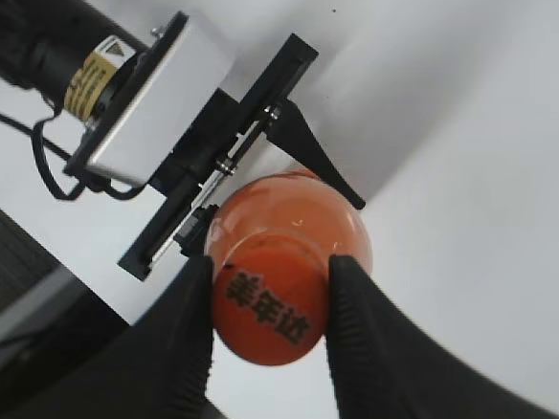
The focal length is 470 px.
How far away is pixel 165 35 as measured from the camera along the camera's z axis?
0.169 metres

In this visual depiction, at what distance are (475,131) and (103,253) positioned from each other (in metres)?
0.292

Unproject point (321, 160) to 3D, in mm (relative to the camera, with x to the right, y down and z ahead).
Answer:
(23, -27, 260)

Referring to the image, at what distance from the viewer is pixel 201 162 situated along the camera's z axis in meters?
0.226

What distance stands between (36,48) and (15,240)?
112.3cm

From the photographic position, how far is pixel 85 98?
23.2 cm

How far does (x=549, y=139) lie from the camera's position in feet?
1.061

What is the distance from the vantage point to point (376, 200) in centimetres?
34.3

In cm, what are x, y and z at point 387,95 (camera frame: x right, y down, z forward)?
(7.7, -8.2, 33.5)

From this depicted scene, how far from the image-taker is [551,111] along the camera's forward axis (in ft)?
1.055

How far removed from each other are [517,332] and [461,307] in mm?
39

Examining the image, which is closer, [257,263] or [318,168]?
[257,263]

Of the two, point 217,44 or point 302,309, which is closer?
point 302,309

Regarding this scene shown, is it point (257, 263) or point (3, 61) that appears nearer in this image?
point (257, 263)

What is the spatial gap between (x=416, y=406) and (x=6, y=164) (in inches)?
15.56

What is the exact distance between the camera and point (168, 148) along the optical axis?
6.95 inches

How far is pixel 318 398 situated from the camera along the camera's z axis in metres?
0.359

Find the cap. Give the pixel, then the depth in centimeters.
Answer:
[269,302], 10.8 centimeters
